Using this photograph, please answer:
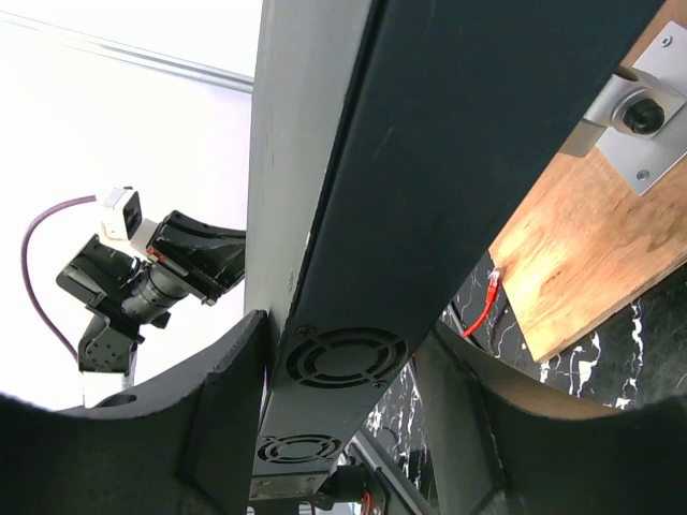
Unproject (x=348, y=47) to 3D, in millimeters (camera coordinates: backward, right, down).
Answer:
(-63, 0, -32)

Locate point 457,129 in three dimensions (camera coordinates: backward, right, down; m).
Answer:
(-0.070, 0.018, -0.022)

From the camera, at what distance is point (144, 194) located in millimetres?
920

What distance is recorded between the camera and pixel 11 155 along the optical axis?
836mm

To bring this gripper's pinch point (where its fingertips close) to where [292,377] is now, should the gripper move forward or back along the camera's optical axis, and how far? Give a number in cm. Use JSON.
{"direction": "back", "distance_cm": 1.9}

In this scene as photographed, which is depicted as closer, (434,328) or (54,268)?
(434,328)

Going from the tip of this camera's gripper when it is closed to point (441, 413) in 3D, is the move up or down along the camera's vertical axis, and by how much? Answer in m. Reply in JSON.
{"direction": "down", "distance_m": 0.019}

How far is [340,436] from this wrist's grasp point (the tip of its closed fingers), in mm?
61

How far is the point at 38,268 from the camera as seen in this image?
0.838 m

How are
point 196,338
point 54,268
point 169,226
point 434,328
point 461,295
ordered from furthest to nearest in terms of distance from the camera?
point 196,338 > point 54,268 > point 461,295 > point 169,226 > point 434,328

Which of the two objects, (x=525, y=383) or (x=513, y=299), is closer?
(x=525, y=383)

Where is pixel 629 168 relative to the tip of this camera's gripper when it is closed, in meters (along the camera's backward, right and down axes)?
(-0.194, 0.234, -0.096)

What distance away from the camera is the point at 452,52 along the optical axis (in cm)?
6.0

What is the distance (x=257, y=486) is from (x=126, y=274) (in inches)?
14.30

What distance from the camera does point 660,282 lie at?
0.322 m

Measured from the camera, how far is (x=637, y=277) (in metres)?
0.330

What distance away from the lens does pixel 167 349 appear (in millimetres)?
963

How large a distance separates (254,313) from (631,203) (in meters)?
0.340

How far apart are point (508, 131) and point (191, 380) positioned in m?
0.076

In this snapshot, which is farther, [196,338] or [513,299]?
[196,338]

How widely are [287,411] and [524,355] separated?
1.213ft

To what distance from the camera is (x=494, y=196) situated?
0.083 m

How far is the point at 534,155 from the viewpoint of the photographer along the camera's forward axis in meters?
0.076

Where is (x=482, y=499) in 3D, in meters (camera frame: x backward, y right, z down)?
(-0.077, 0.025, 0.044)

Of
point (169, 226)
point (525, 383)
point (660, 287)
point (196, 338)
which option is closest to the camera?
point (525, 383)

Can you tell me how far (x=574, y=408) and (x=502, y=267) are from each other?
44.6cm
